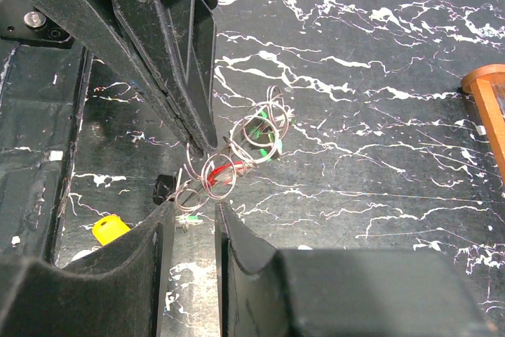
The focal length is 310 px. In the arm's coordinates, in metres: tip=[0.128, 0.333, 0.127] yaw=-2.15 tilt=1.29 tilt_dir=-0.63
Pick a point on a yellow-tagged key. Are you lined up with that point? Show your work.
Yellow-tagged key: pixel (110, 227)
Where the gripper would land if lowered vertically: (175, 246)
Offset right in the picture: about -0.051 m
Offset up in the picture: about 0.011 m
Picture right, in the arm's axes = (cos(yaw), sin(yaw)) = (cos(-2.15), sin(-2.15)) = (-0.547, -0.837)
Picture up, in the arm's axes = (-sin(yaw), cos(yaw)) = (0.837, -0.547)
Move = offset right * picture right + offset up * picture up = -0.051 * (-0.547, -0.837) + 0.011 * (0.837, -0.547) = (0.037, 0.037) m
New position = tip + move = (0.128, 0.333) + (0.037, 0.037) = (0.165, 0.370) m
Distance to move = sqrt(0.037^2 + 0.037^2) = 0.052 m
Lined up (within 0.02 m)? 0.052 >= 0.02, so no
